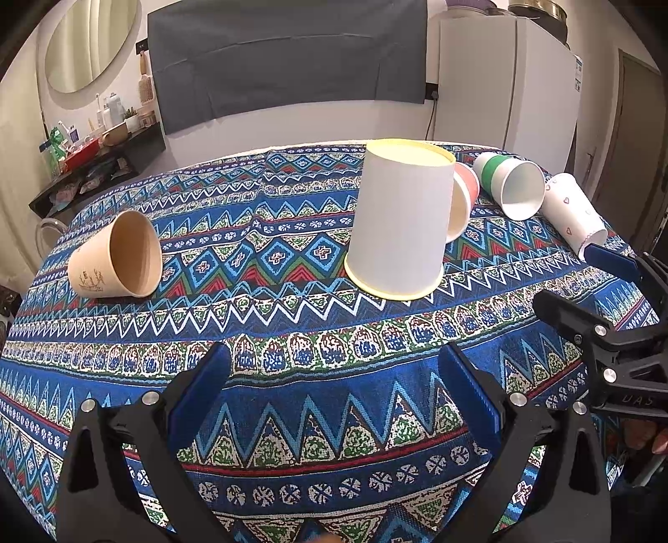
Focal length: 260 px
- How far into the scene is the spot at pixel (372, 198), counting from the camera? Reply in plain English.
- The image puts the spot at pixel (372, 198) at a depth of 5.5 inches.
- Compare the depth of the spot at pixel (282, 98) and the spot at pixel (387, 417). Which is farther? Reply in plain English.
- Ranking the spot at pixel (282, 98) and the spot at pixel (387, 417) by depth, the farther comes out as the spot at pixel (282, 98).
- Which is farther out, the spot at pixel (196, 339) or the spot at pixel (391, 123)? Reply in plain English.
- Comparing the spot at pixel (196, 339) with the spot at pixel (391, 123), the object at greater depth is the spot at pixel (391, 123).
- How far from the camera would you say the spot at pixel (432, 142) is? Reply in plain English.
- The distance from the camera to the spot at pixel (432, 142) comes out to 18.1 inches.
- Estimate the camera's range to the spot at pixel (280, 258). Reply in plain English.
- Measured from the camera, the spot at pixel (280, 258) is 8.1 inches away.
- How far is the spot at pixel (432, 142) to the spot at pixel (391, 123)? Reply in plain English.
- distance from the spot at pixel (432, 142) to the spot at pixel (391, 123) is roughly 27.9 inches
- Say how far the spot at pixel (280, 258) is from the spot at pixel (387, 417). Reply in plain English.
- Straight-line distance, the spot at pixel (280, 258) to the spot at pixel (387, 417): 5.6 inches.
